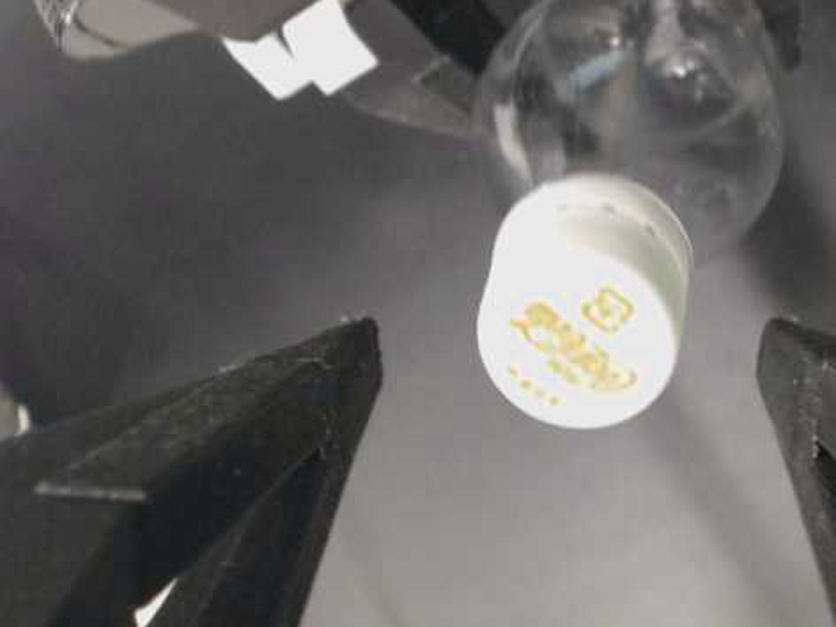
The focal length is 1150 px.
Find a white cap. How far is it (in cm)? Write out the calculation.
Location: (580, 319)
Edges: (563, 426), (605, 175)
Span in the image = √((605 - 563)² + (426 - 175)²) = 254 px
Actual span ≈ 4.2 cm
Distance = focal length × actual span / span in the image = 1150 × 4.2 / 254 = 19.0 cm
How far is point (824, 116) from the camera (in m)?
0.36
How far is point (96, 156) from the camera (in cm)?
41.3
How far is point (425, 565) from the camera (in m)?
0.48
